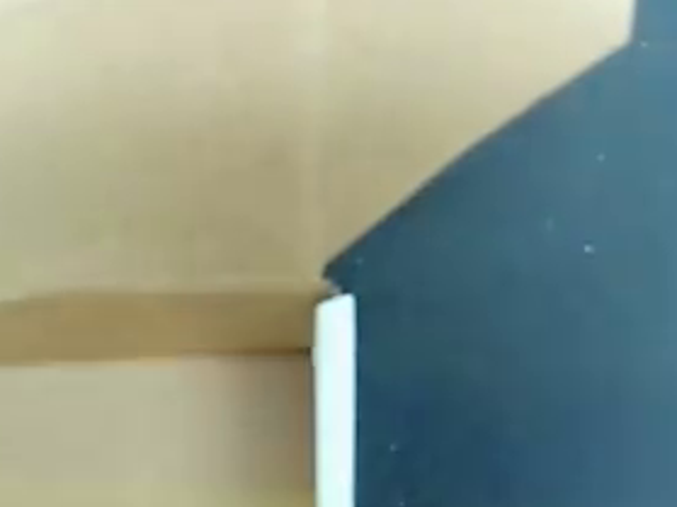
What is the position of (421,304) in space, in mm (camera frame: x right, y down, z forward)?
(19, 11, 115)

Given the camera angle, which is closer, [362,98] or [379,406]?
[379,406]

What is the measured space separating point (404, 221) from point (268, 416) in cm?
5.5

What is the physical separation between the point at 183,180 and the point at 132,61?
0.154 feet

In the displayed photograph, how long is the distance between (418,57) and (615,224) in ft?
0.23

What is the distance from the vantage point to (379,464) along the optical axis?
0.10 meters

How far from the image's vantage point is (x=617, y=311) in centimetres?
11.9

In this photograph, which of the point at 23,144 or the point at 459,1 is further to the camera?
the point at 459,1

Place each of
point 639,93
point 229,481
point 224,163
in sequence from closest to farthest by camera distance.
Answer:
point 229,481 → point 224,163 → point 639,93

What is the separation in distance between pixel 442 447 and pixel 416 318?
3.0 cm

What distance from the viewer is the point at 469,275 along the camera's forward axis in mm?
119

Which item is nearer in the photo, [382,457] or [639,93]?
[382,457]

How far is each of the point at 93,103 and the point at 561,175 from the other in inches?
5.08

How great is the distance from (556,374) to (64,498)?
0.409ft

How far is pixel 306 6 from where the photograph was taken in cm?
14.2

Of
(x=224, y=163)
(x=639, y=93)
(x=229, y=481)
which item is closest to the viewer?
(x=229, y=481)

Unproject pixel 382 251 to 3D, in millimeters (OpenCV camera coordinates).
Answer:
(10, -1, 119)

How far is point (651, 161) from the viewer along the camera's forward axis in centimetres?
13.5

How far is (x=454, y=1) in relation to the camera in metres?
0.15

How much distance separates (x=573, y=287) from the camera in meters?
0.12

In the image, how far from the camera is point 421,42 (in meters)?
0.14

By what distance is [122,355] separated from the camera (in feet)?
0.36

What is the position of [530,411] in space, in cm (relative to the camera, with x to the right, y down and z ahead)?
(4.5, 3.5, 10.9)
